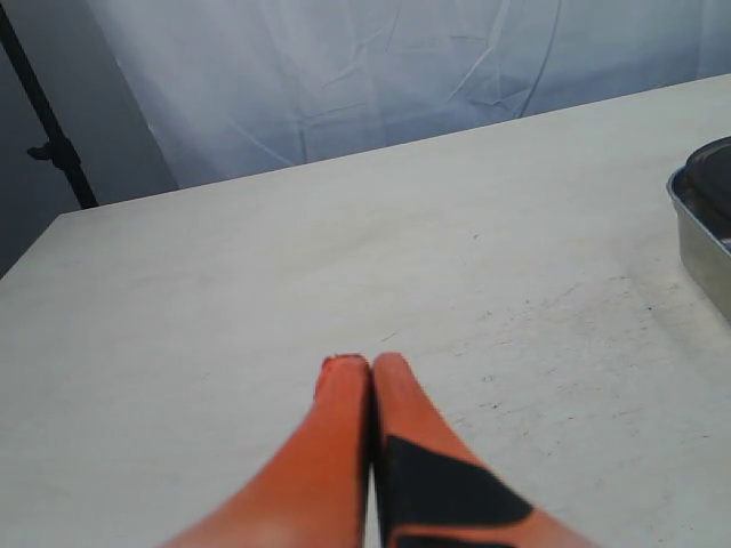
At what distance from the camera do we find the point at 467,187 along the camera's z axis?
0.577 m

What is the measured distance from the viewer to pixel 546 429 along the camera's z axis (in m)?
0.320

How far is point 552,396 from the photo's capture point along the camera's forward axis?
337 mm

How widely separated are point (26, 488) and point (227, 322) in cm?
17.4

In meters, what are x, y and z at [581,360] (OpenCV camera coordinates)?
(0.137, 0.071, 0.357)

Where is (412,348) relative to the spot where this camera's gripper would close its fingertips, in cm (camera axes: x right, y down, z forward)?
(3.3, 3.9, 27.8)

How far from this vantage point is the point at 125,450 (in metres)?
0.375

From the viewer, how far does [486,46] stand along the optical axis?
0.709 meters

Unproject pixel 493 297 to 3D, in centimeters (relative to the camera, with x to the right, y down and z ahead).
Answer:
(9.8, 3.7, 42.4)

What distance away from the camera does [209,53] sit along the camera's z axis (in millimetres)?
721

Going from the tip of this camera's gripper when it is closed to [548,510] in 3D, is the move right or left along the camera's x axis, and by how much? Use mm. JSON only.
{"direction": "right", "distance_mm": 90}

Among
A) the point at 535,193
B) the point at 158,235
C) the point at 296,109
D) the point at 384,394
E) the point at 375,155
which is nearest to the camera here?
the point at 384,394

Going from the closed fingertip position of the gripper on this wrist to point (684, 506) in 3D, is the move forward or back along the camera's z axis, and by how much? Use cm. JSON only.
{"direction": "forward", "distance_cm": 14.9}

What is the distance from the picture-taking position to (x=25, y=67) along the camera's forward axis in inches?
27.94

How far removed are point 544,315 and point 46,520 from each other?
34.3 centimetres

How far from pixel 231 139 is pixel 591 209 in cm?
49.7

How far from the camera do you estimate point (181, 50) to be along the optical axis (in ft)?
2.367

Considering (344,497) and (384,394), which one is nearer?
(344,497)

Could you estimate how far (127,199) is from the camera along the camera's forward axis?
84.1 centimetres

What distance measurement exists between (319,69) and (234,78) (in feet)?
0.368

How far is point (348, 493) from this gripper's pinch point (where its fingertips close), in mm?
51

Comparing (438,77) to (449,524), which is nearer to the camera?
(449,524)

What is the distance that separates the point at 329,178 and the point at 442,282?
263 millimetres

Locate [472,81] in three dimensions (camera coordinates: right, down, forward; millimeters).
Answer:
(140, -216, 733)

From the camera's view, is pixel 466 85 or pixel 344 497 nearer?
pixel 344 497

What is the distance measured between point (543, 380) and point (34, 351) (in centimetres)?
42.3

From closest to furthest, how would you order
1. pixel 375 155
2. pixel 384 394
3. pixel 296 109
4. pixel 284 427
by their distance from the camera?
1. pixel 384 394
2. pixel 284 427
3. pixel 375 155
4. pixel 296 109
